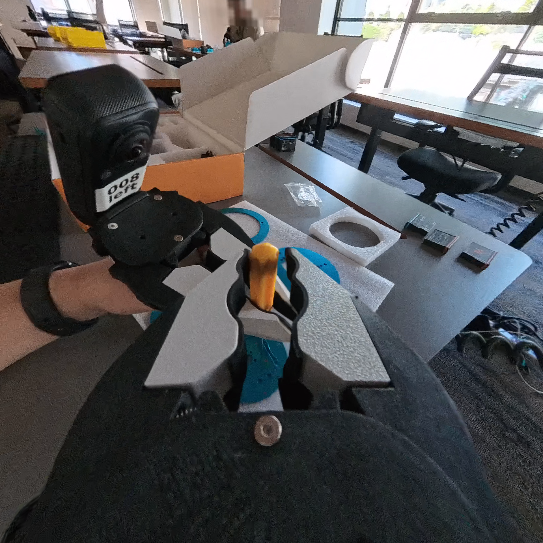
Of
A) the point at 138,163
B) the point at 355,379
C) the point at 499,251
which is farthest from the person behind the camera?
the point at 499,251

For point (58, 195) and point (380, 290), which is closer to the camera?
point (380, 290)

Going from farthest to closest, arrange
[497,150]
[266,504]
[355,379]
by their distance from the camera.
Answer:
1. [497,150]
2. [355,379]
3. [266,504]

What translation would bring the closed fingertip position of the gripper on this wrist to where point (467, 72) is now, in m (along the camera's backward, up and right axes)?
(-2.294, 2.127, 2.102)

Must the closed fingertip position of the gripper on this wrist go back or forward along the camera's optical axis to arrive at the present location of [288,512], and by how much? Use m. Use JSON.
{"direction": "back", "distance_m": 0.114}

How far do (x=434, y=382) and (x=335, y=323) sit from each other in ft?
0.103

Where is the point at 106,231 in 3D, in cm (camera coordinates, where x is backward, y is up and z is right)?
(-15.2, 2.7, -11.0)

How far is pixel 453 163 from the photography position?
1455mm

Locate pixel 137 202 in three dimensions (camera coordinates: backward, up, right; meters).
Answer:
(-0.170, 0.052, -0.100)

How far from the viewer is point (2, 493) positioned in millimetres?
158

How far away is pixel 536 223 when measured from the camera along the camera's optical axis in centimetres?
107.9

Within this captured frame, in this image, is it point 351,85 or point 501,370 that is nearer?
point 351,85

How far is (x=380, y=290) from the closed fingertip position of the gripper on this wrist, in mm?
227

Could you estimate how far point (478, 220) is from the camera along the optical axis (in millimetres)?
1872

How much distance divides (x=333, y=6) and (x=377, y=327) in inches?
195.14

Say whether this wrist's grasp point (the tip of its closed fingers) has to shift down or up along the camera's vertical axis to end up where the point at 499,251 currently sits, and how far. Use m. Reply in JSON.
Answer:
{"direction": "up", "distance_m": 0.023}

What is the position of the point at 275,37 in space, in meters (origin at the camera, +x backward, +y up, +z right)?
(-0.615, 0.632, 0.010)

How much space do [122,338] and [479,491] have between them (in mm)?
282

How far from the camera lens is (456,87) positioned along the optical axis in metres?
2.557

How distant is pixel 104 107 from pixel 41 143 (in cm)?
69.6

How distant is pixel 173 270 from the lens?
15.5 cm

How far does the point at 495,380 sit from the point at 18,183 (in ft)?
5.341

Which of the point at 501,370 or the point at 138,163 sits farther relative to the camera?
the point at 501,370

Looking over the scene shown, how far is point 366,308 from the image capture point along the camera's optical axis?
0.292 feet

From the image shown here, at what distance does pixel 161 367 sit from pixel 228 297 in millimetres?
36

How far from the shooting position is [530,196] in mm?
2197

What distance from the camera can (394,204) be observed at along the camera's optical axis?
0.507 meters
